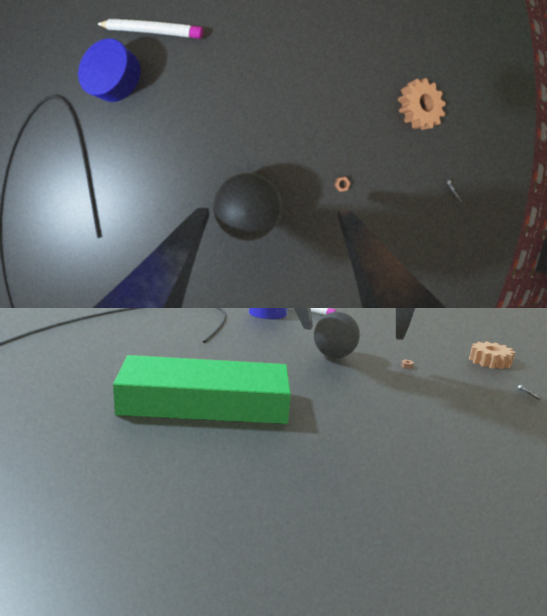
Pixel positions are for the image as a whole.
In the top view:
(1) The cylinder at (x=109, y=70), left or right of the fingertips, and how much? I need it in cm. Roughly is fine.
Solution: left 11
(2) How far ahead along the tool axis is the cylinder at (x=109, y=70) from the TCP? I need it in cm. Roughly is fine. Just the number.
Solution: 3
